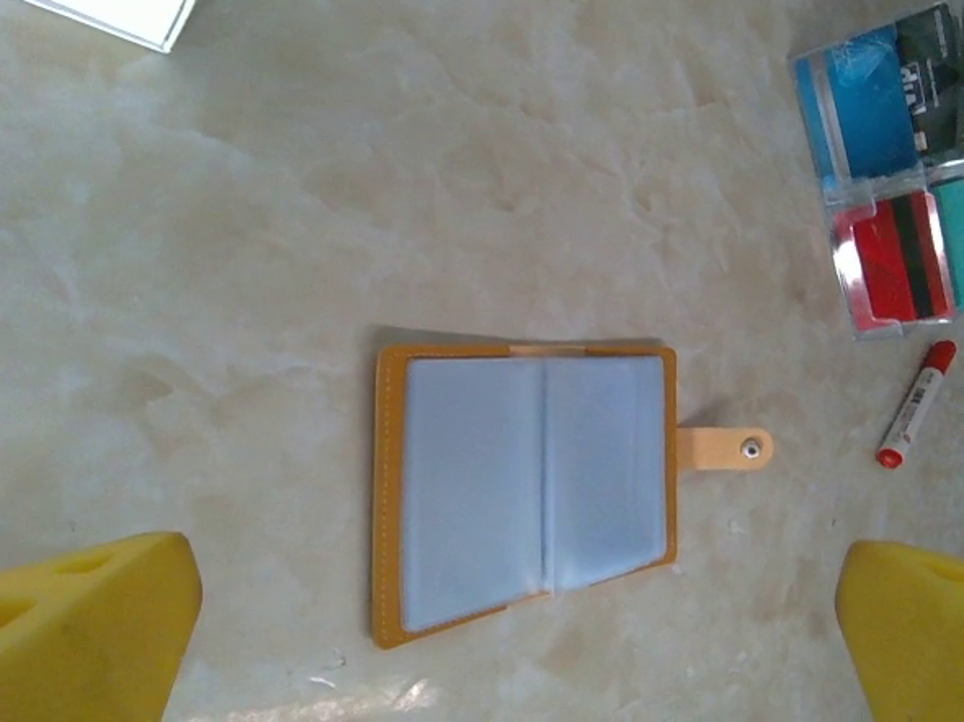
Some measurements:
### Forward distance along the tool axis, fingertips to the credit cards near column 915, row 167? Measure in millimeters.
337 millimeters forward.

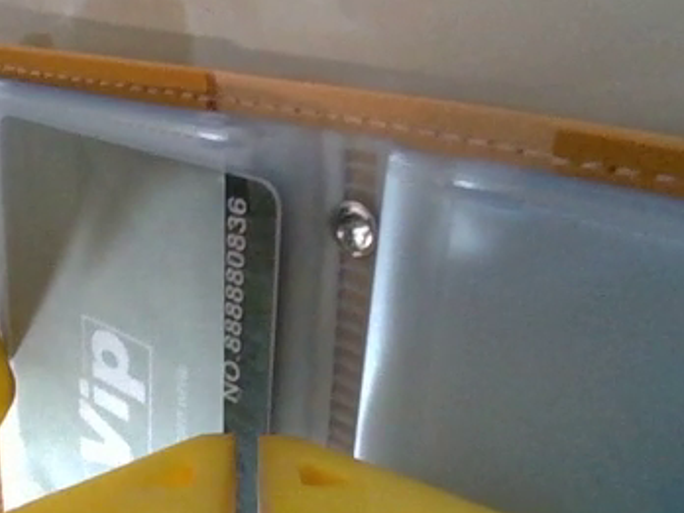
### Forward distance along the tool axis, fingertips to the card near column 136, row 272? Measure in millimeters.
22 millimeters forward.

